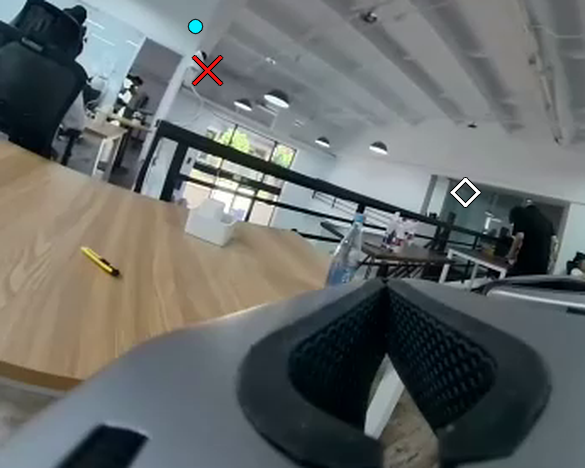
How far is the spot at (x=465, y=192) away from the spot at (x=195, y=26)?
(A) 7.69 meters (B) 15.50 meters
(A) 7.69 meters

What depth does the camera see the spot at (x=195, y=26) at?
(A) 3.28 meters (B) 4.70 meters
(B) 4.70 meters

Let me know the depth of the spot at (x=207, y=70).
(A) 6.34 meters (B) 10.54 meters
(A) 6.34 meters

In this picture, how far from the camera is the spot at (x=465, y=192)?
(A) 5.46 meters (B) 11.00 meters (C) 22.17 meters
(A) 5.46 meters

